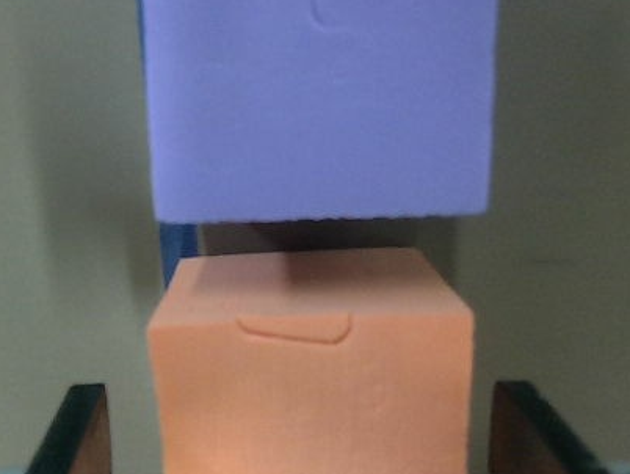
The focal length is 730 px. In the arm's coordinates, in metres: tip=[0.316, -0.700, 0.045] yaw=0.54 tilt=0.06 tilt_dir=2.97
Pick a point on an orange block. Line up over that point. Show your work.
Orange block: pixel (314, 371)
Where the gripper would land: (300, 409)
Offset right in the picture ≈ 0.002 m
Offset up in the picture ≈ 0.015 m
Picture right, in the arm's axes = (cos(yaw), sin(yaw)) = (cos(0.54), sin(0.54)) = (0.858, 0.514)
Picture up, in the arm's axes = (-sin(yaw), cos(yaw)) = (-0.514, 0.858)
Move = offset right × picture right + offset up × picture up = 0.002 × (0.858, 0.514) + 0.015 × (-0.514, 0.858) = (-0.006, 0.014) m
Goal = tip + move = (0.316, -0.700) + (-0.006, 0.014) = (0.310, -0.686) m
Distance to move = √((-0.006)² + 0.014²) = 0.015 m
Lined up before the move (within 0.02 m)? 0.015 < 0.02, so yes
